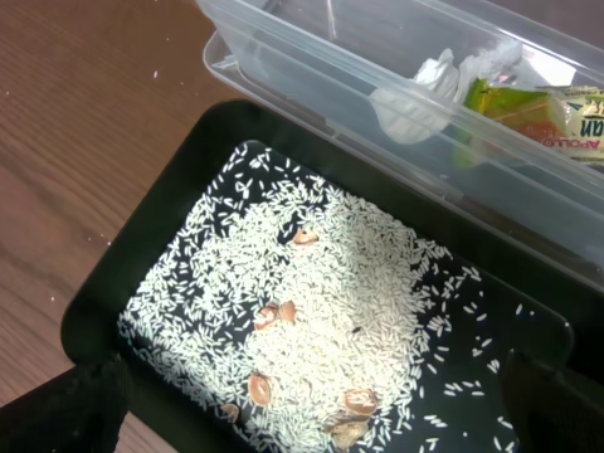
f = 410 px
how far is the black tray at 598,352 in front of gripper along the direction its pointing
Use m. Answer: 0.098m.
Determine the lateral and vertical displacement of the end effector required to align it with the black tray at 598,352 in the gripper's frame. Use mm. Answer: 158mm to the right, then 87mm down.
